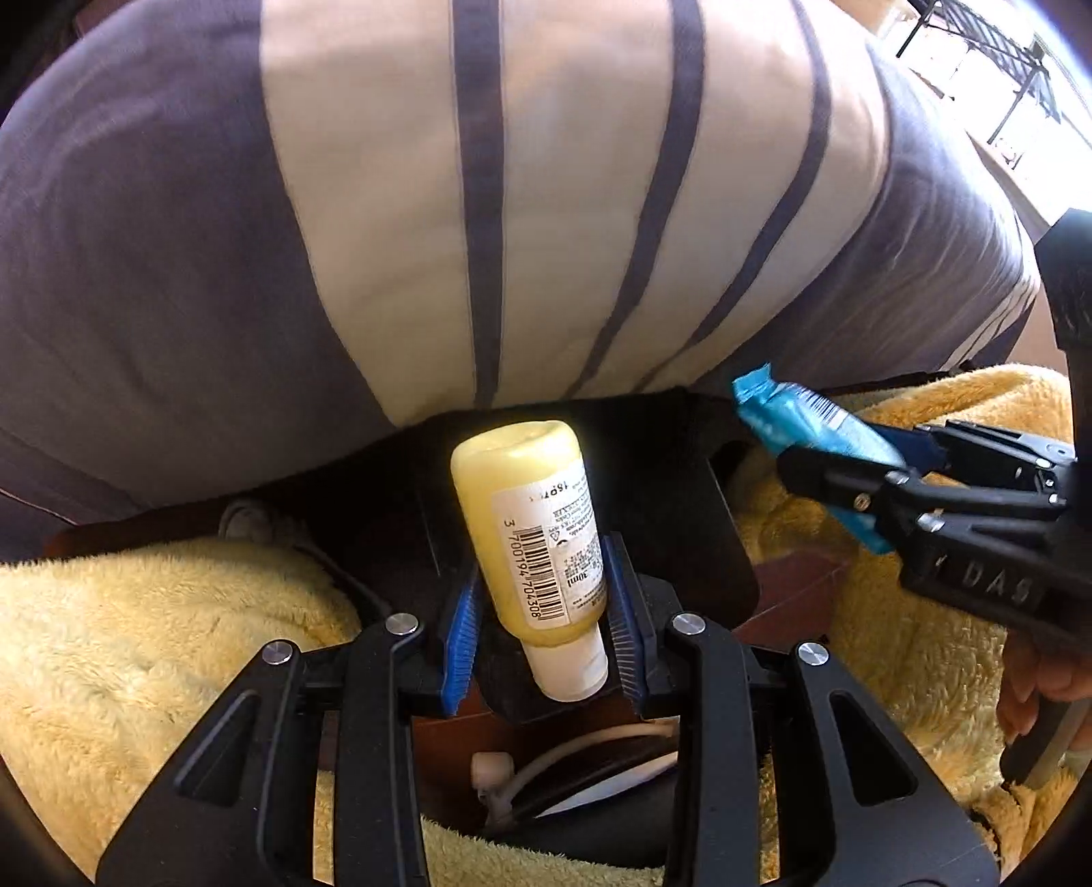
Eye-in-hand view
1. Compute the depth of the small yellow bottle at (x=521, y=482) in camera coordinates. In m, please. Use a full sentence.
From the viewpoint of this photo, the small yellow bottle at (x=521, y=482) is 0.086 m away.
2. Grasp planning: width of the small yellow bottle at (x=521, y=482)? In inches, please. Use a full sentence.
The true width of the small yellow bottle at (x=521, y=482) is 1.1 in.
